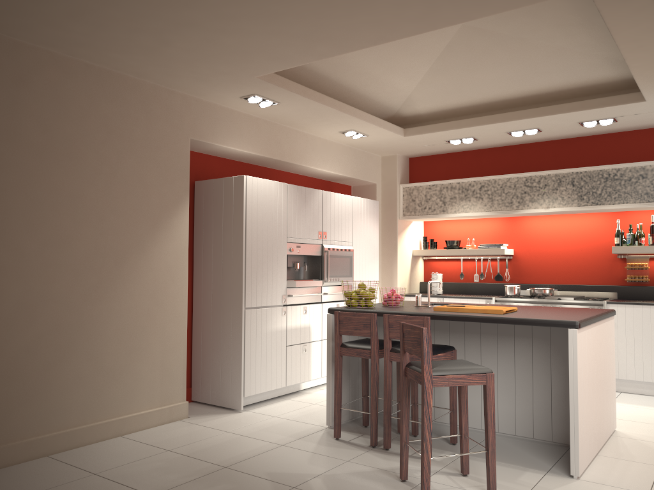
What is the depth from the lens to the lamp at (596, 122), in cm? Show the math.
Edges: (581, 125), (617, 120)
True size parallel to the image plane: about 39.8 cm
Size in the image = sqrt((617 - 581)^2 + (125 - 120)^2) = 36 px
Focal length: about 570 px
Depth = focal length * true size / size in the image = 570 * 39.8 / 36 = 630.2 cm
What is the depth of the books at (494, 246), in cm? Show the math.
Edges: (478, 246), (507, 246)
True size parallel to the image plane: about 40.1 cm
Size in the image = 507 - 478 = 29 px
Depth = focal length * true size / size in the image = 570 * 40.1 / 29 = 788.2 cm
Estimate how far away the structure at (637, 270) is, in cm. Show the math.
Edges: (637, 255), (637, 282)
True size parallel to the image plane: about 33.2 cm
Size in the image = 282 - 255 = 27 px
Depth = focal length * true size / size in the image = 570 * 33.2 / 27 = 700.9 cm
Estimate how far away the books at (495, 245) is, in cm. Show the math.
Edges: (478, 245), (508, 245)
True size parallel to the image plane: about 41.0 cm
Size in the image = 508 - 478 = 30 px
Depth = focal length * true size / size in the image = 570 * 41.0 / 30 = 779.0 cm
